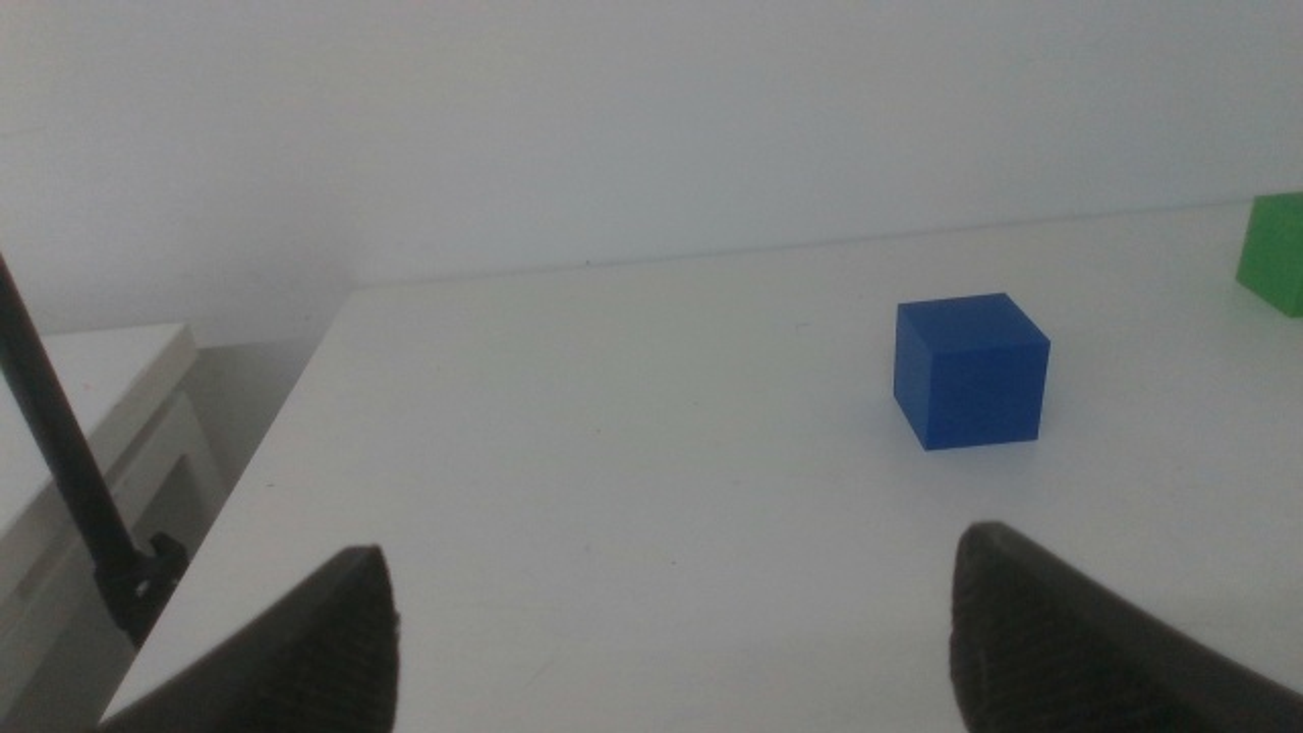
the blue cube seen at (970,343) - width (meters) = 0.07
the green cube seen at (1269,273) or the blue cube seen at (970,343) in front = blue cube
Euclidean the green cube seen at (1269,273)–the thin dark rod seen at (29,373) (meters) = 0.61
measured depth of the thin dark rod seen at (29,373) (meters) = 0.40
